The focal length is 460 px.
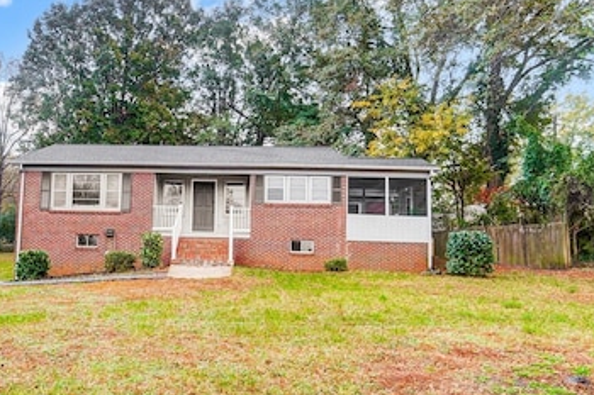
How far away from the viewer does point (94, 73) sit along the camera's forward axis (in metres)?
29.5

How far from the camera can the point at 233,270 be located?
12.7m

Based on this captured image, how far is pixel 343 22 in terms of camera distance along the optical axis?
24.2 metres

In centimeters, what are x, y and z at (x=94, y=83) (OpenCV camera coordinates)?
(-1357, -760, 2890)

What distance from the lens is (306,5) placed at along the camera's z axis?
2841 centimetres

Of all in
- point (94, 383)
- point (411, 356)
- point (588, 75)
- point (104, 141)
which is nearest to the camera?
point (94, 383)

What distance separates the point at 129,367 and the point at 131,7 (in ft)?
108

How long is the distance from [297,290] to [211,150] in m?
9.44

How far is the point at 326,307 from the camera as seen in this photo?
7.57 m

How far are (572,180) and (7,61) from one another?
113 ft

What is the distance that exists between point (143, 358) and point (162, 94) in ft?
91.0

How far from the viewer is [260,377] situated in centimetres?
405

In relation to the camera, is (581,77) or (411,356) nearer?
(411,356)

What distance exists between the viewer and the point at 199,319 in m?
6.30

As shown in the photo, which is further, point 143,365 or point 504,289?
point 504,289

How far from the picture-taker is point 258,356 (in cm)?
467

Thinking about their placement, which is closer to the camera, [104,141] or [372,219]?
[372,219]

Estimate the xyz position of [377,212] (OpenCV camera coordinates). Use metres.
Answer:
(2.57, 0.57, 16.86)

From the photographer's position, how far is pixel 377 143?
68.4 feet

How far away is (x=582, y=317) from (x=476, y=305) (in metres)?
1.39

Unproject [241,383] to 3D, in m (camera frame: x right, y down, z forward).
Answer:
(-0.49, 1.60, 3.85)

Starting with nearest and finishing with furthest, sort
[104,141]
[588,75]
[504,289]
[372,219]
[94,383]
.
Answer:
[94,383], [504,289], [372,219], [588,75], [104,141]

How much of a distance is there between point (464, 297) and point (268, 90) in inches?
857
